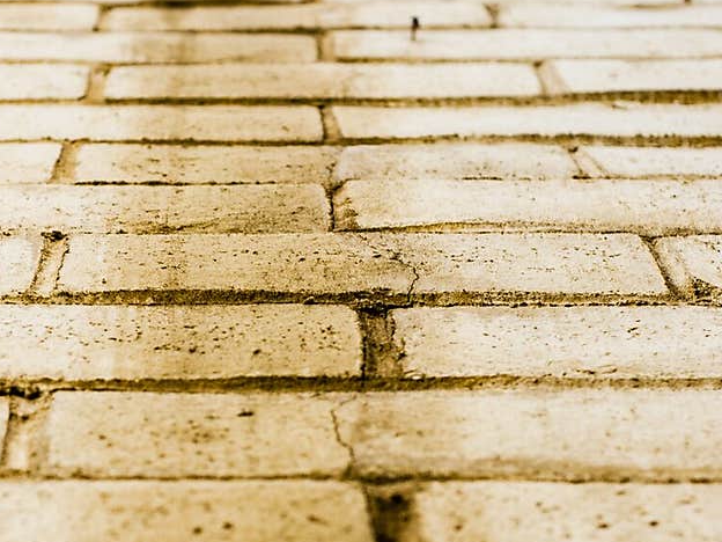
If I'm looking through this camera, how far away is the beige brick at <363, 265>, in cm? Somewhere near 53.2 centimetres.
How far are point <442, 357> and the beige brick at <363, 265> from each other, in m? Best guess: 0.059 metres.
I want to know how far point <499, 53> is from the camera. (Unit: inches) It's about 26.8 inches away.
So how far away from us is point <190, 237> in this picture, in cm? I'd say 54.8 centimetres.
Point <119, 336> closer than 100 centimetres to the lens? yep
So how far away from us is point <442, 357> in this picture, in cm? Depth: 48.9 centimetres.
